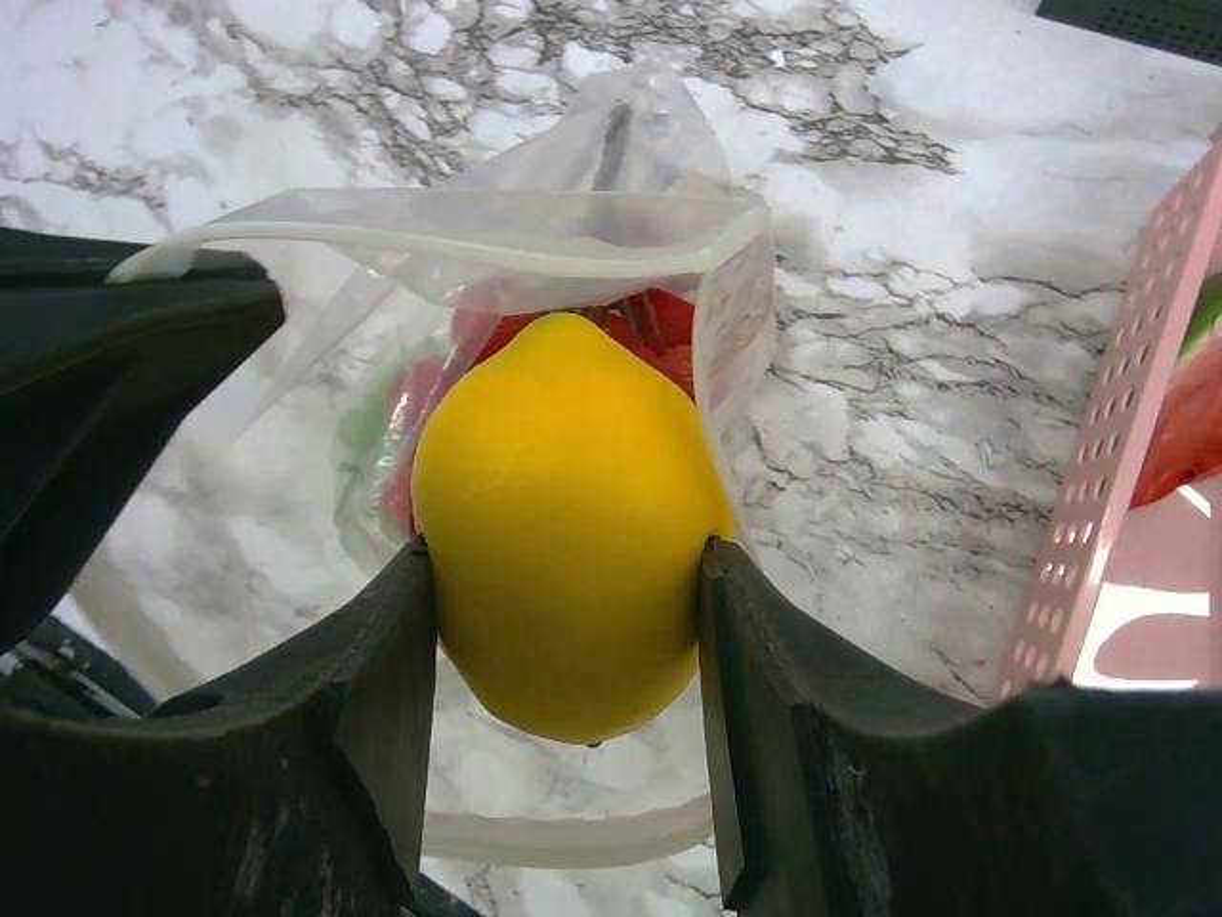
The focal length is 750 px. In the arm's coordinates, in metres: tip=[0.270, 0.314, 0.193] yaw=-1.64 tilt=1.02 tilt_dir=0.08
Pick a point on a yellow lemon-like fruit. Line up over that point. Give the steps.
Yellow lemon-like fruit: pixel (564, 497)
Going straight down, the gripper lands at: (587, 562)
Offset right in the image ~ 0.003 m
Offset up in the image ~ 0.011 m
Image right, in the arm's axes = (cos(yaw), sin(yaw)) = (cos(-1.64), sin(-1.64)) = (-0.069, -0.998)
Image up, in the arm's axes = (-sin(yaw), cos(yaw)) = (0.998, -0.069)
Move = offset right * image right + offset up * image up = 0.003 * (-0.069, -0.998) + 0.011 * (0.998, -0.069) = (0.011, -0.004) m
New position = tip + move = (0.270, 0.314) + (0.011, -0.004) = (0.281, 0.310) m
Length of the move = sqrt(0.011**2 + (-0.004)**2) = 0.012 m
Lined up before moving (within 0.02 m)? 0.012 < 0.02, so yes
